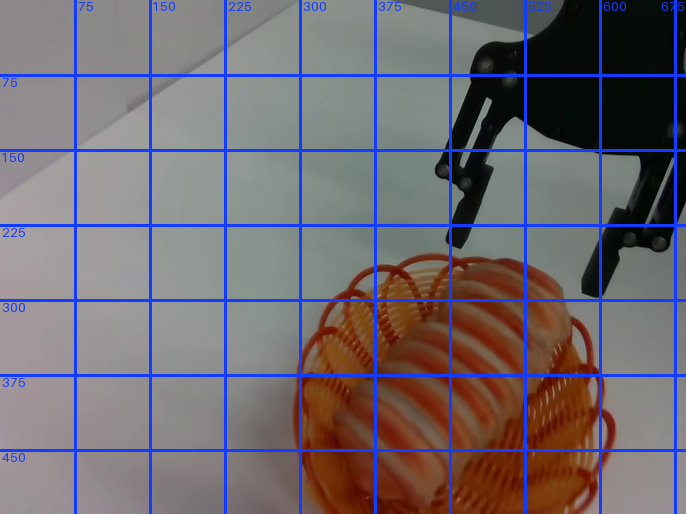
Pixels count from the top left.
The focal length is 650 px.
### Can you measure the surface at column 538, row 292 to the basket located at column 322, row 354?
102 mm.

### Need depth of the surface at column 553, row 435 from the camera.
290 mm.

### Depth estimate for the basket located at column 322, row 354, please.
290 mm.

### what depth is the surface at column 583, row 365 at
304 mm.

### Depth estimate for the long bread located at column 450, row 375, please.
268 mm.

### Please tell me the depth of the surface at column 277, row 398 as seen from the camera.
323 mm.

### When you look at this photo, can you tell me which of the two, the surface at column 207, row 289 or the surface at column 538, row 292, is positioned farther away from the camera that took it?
The surface at column 207, row 289.

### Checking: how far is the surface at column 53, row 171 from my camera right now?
453 mm.

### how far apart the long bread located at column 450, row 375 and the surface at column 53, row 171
322 mm.

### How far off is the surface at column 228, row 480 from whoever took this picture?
288 mm.

